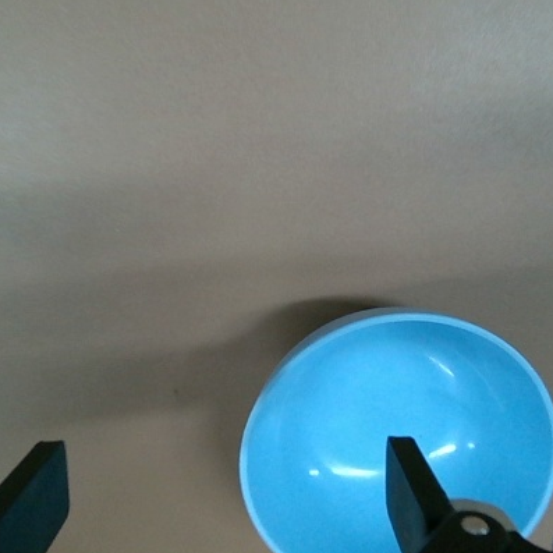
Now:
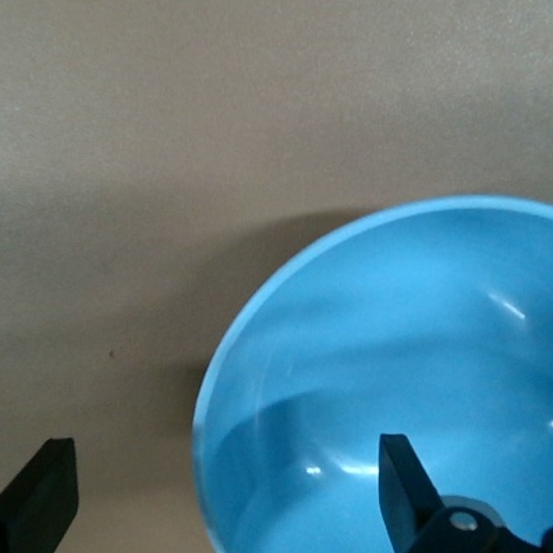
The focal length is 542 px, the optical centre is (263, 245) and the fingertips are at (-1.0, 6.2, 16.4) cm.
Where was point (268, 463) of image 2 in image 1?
[285, 466]
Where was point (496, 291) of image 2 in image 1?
[438, 360]
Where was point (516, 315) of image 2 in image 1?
[449, 374]
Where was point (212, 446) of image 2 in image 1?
[251, 456]
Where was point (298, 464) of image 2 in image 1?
[304, 468]
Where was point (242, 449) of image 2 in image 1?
[271, 457]
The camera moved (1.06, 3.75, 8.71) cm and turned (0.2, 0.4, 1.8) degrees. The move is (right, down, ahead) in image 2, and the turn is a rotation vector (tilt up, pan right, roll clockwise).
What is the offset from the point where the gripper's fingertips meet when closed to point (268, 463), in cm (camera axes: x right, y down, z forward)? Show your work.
In image 1: (285, 466)
Lens distortion: small, but the parallax is too slight for a reliable depth
Depth by eye ~ 17.7 cm
Right of the camera = (x - centre x) * depth / focal length = (268 - 263) * 17.7 / 542 = 0.2 cm
Down from the camera = (y - centre y) * depth / focal length = (463 - 245) * 17.7 / 542 = 7.1 cm
From the fingertips = (right, down, depth) - fingertips = (0.2, 7.1, 17.7) - (-1.0, 6.2, 16.4) = (1.2, 0.9, 1.3) cm
Between the fingers? maybe
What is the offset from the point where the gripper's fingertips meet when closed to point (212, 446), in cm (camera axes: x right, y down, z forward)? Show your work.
In image 1: (251, 456)
Lens distortion: small
With the camera's turn undone = (251, 456) rotated by (-0.2, -0.4, -1.8) degrees = (254, 459)
Shift in x = 254 - 212 = 42 px
Pixels from centre = 254 - 263 = -9 px
Depth = (focal length * move right - pixels from centre * move ahead) / shift = (542 * 1.06 - (-9) * 8.71) / 42 = (574.52 - (-78.39)) / 42 = 652.91 / 42 = 15.5 cm
Right of the camera = (x - centre x) * depth / focal length = (212 - 263) * 15.5 / 542 = -1.5 cm
Down from the camera = (y - centre y) * depth / focal length = (446 - 245) * 15.5 / 542 = 5.7 cm
From the fingertips = (right, down, depth) - fingertips = (-1.5, 5.7, 15.5) - (-1.0, 6.2, 16.4) = (-0.5, -0.5, -0.9) cm
Between the fingers? yes
